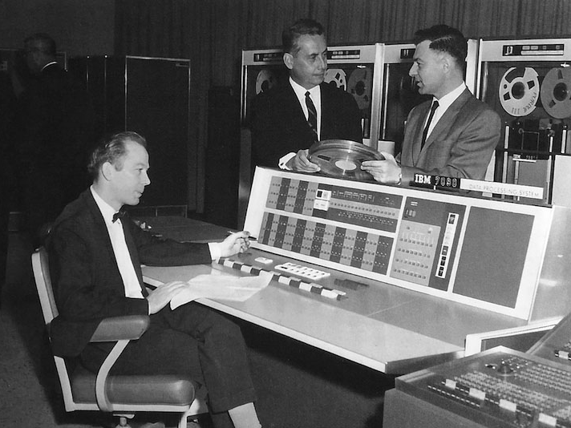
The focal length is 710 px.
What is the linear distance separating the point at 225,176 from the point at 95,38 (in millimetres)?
2859

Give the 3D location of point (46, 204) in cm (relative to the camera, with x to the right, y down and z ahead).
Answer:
(-149, -6, 443)

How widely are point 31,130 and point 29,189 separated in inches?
14.7

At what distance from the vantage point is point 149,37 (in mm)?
8457

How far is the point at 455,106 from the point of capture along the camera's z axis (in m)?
2.79

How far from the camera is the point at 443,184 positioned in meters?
2.28

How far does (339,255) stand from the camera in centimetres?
261

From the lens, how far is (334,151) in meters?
2.47

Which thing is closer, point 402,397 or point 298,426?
point 402,397

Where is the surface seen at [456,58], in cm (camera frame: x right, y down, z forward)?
(67, -61, 282)

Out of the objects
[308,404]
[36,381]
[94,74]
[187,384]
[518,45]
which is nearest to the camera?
[187,384]

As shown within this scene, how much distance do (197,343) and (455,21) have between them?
157 inches

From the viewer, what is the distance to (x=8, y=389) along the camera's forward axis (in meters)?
3.38

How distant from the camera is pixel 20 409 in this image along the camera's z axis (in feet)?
10.4

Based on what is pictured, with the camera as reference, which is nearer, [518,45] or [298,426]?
[298,426]

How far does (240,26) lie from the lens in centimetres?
727

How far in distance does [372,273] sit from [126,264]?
865 mm

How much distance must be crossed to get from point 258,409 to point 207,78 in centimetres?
546

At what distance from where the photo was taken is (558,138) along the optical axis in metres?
4.41

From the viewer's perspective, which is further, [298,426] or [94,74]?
[94,74]

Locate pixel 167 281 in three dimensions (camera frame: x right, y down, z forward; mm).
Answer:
(-415, 238, 2497)

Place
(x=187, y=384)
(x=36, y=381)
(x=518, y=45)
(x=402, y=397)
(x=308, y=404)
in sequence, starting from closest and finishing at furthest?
(x=402, y=397) → (x=187, y=384) → (x=308, y=404) → (x=36, y=381) → (x=518, y=45)

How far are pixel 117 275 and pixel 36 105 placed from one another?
243 centimetres
